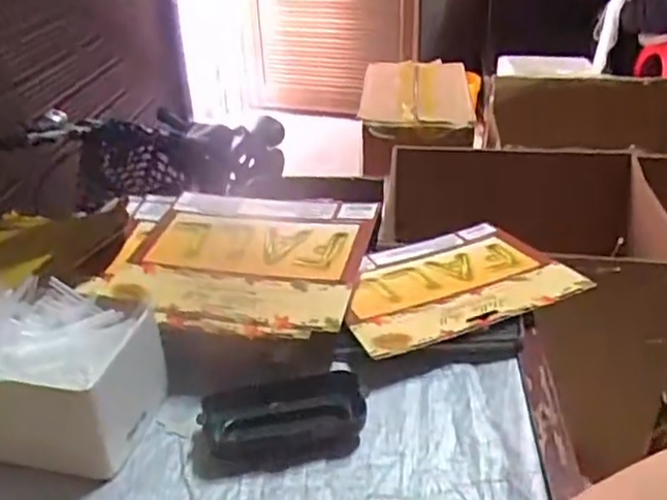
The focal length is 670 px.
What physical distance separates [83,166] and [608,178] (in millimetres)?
990

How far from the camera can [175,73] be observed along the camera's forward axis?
2327 millimetres

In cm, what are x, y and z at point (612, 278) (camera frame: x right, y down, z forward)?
(38.9, 4.0, 93.2)

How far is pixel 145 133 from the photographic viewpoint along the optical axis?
118.1 centimetres

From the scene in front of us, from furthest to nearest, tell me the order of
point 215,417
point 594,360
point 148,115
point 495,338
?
point 148,115
point 594,360
point 495,338
point 215,417

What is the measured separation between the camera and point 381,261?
2.040ft

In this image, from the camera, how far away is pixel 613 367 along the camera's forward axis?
985 mm

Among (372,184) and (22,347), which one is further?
(372,184)

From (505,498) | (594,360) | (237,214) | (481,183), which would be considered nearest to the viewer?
(505,498)

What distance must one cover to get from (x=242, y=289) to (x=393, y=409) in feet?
0.48

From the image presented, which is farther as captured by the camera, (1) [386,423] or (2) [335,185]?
(2) [335,185]

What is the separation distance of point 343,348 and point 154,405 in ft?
0.48

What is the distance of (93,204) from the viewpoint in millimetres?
1165

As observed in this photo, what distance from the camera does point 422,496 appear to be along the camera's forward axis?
0.41 m

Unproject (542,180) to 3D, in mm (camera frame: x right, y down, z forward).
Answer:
(426, -142, 1362)

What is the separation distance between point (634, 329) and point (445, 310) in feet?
1.82

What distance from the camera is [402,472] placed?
42.7cm

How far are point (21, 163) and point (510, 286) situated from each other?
90.6 centimetres

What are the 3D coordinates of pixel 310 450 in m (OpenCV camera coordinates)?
(-0.016, 0.134, 0.447)

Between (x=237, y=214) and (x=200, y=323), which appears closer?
(x=200, y=323)

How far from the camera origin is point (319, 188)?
140.3 centimetres

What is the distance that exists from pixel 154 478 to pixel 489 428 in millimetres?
223

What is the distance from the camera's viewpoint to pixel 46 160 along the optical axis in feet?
3.67
